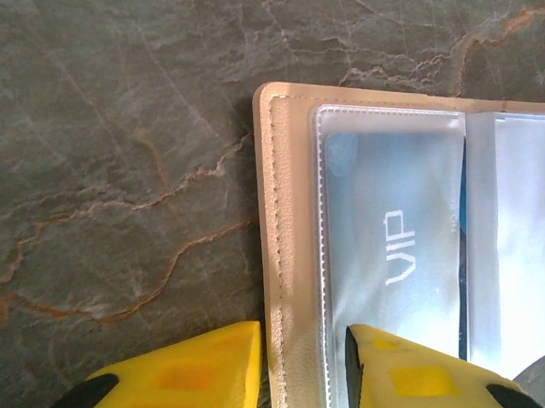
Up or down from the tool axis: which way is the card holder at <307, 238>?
up
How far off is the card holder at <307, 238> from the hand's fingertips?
28 mm
